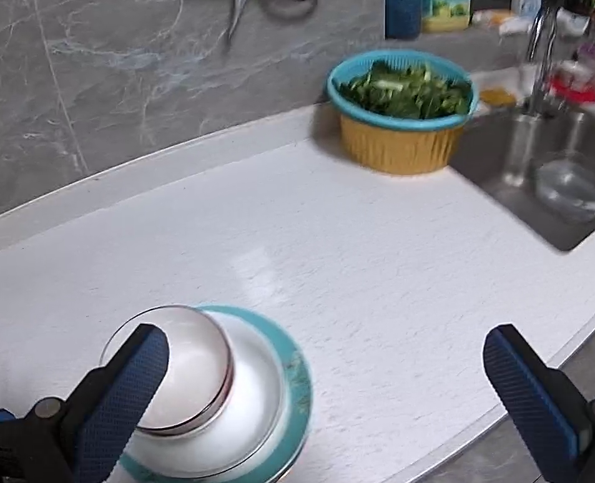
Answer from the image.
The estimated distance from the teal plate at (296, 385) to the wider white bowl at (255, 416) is 0.051 m.
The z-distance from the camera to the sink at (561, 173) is 0.923 m.
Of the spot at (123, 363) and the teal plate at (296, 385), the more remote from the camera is the teal plate at (296, 385).
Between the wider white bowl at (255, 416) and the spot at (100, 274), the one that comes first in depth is the wider white bowl at (255, 416).
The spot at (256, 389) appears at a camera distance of 0.307 m.
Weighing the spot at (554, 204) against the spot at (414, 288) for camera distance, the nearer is the spot at (414, 288).
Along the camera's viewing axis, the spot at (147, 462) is 0.255 m out.
